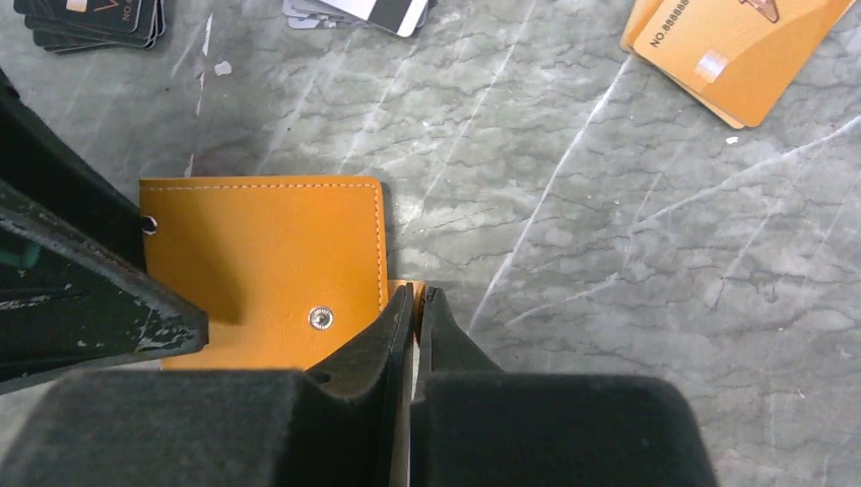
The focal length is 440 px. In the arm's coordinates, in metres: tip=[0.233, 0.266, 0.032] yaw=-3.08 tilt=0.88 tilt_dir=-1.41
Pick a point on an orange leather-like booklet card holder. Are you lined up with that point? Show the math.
Orange leather-like booklet card holder: at (264, 248)
Going straight down, the gripper lands at: (431, 289)
Error right in the picture ≈ -0.057 m
Error up in the picture ≈ 0.017 m
Picture right, in the arm's axes = (cos(yaw), sin(yaw)) = (cos(-3.08), sin(-3.08)) = (-0.998, -0.062)
Picture up, in the arm's axes = (-sin(yaw), cos(yaw)) = (0.062, -0.998)
Move = error right × picture right + error up × picture up = -0.057 × (-0.998, -0.062) + 0.017 × (0.062, -0.998) = (0.058, -0.013) m
Goal = tip + move = (0.233, 0.266) + (0.058, -0.013) = (0.291, 0.253) m
Length of the move = √(0.058² + (-0.013)²) = 0.059 m
Lined up (within 0.02 m)? 0.059 ≥ 0.02, so no
